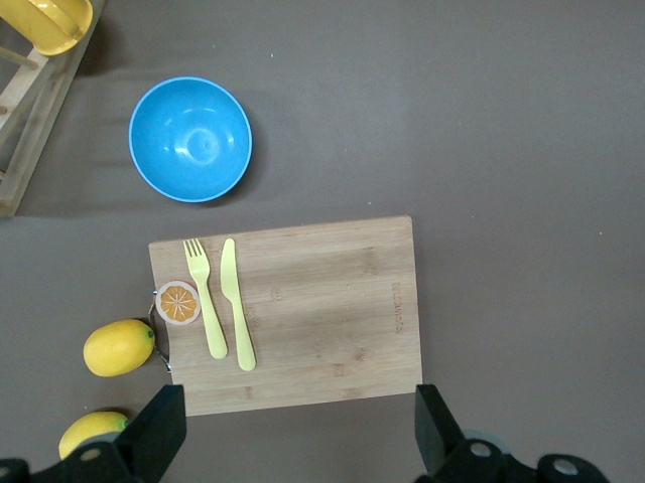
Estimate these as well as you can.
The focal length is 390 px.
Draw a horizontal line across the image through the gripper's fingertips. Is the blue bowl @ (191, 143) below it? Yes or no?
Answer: No.
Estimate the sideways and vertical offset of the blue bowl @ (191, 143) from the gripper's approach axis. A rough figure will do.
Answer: The gripper should go 15 cm left and 16 cm up.
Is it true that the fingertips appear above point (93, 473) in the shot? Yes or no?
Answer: Yes.
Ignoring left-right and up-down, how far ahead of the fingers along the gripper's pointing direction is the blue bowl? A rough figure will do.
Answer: 32 cm from the fingertips.
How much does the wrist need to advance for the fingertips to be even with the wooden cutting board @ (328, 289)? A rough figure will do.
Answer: That'd be 33 cm.
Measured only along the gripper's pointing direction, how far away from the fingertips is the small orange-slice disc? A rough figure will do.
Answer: Looks like 32 cm.
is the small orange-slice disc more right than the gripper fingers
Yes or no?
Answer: No.
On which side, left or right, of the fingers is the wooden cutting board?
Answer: right
